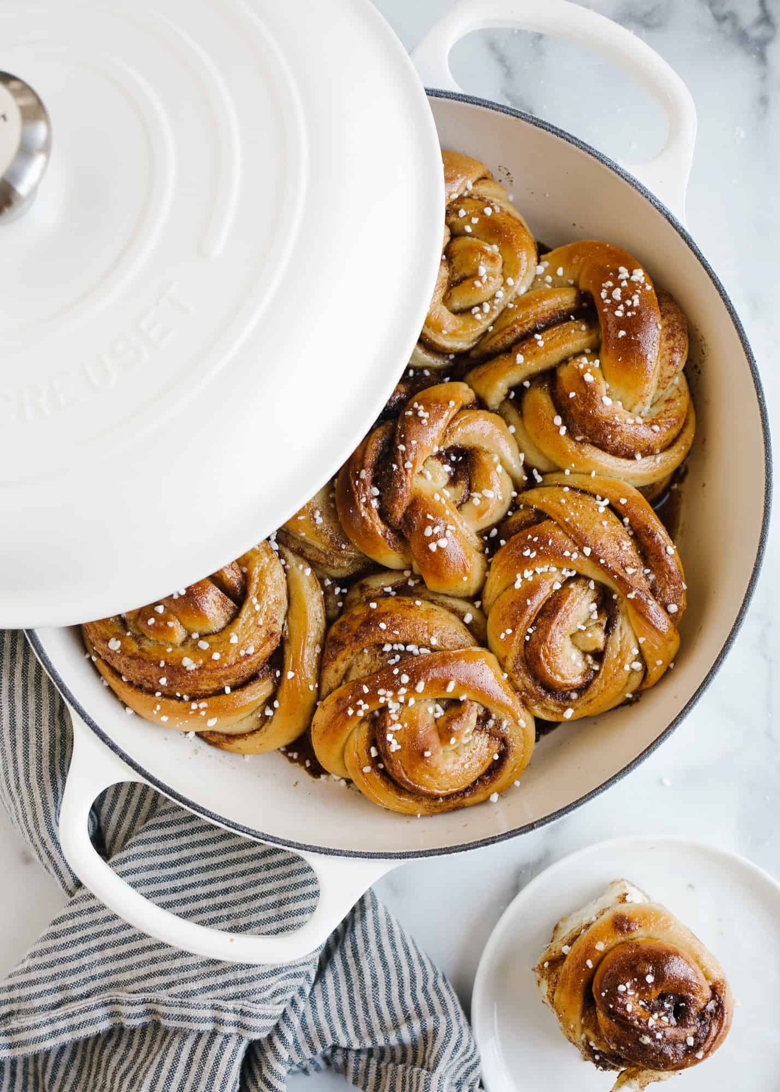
The baked pastry at <591, 368> is roughly 105mm across.
The distance from the camera to the baked pastry at <591, 368> is 595mm.
The range from the camera to the pot handle at <167, 923> is 583mm.
